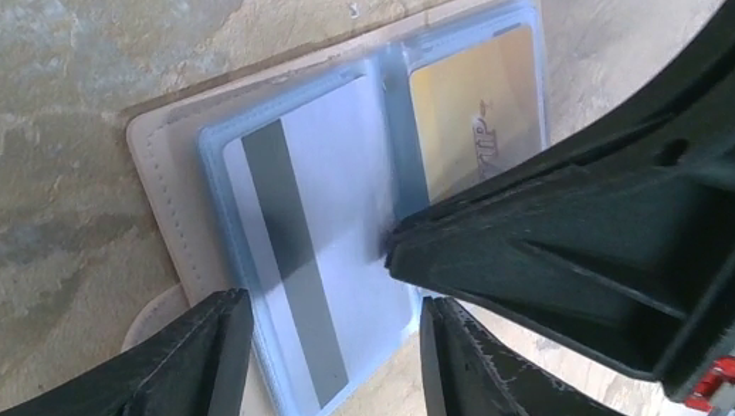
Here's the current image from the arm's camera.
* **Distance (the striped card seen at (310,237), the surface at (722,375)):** 11 centimeters
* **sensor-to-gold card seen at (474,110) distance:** 19 centimeters
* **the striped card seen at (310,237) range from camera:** 17 centimeters
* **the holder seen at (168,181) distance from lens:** 14 centimeters
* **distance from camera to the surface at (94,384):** 9 centimeters
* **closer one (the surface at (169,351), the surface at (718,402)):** the surface at (169,351)
